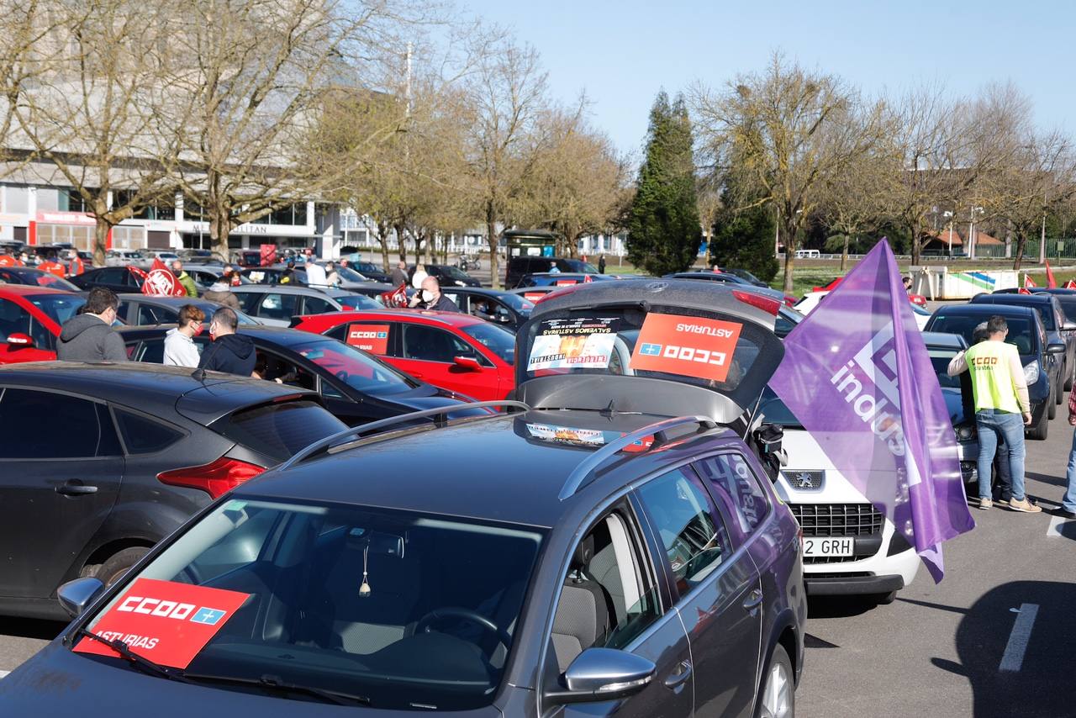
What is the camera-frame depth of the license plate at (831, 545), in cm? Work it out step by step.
Opposite edges: (802, 547), (854, 546)
Actual size across the line of sight ≈ 32.4 cm
Apparent size = √((854 − 802)² + (547 − 546)²) = 52 px
Focal length ≈ 1140 px
Depth = focal length × actual size ÷ apparent size = 1140 × 32.4 ÷ 52 = 710.3 cm
